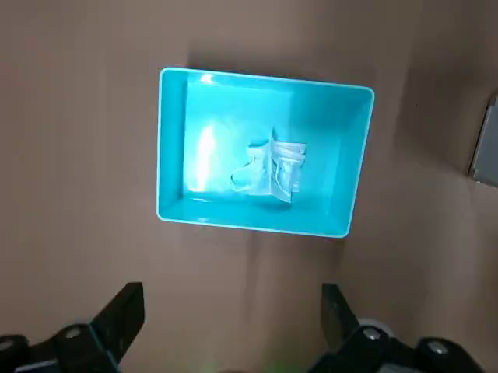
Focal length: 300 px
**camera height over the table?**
Approx. 57.3 cm.

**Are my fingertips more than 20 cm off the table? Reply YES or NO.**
YES.

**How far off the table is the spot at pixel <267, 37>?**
Approx. 0.0 cm.

